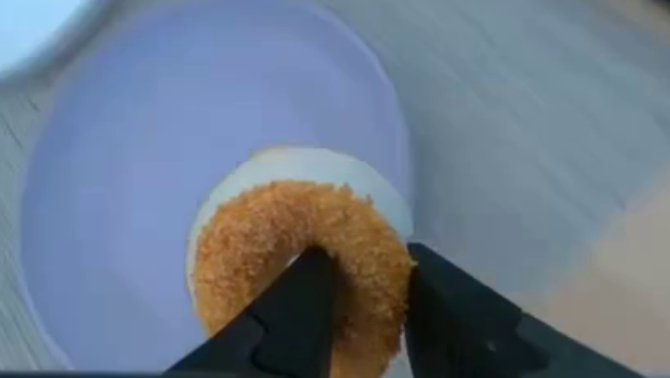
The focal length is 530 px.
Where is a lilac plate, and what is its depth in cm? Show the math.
Location: (236, 74)
Opposite edges: (23, 277), (366, 48)
Size in the image = sqrt((366 - 23)^2 + (277 - 48)^2) = 412 px
Real size: about 19.4 cm
Depth = focal length * real size / size in the image = 530 * 19.4 / 412 = 25.0 cm
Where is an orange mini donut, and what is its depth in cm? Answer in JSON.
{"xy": [290, 215], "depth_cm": 9.8}
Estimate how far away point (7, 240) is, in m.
0.294
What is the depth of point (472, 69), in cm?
24.3
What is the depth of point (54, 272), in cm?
26.0
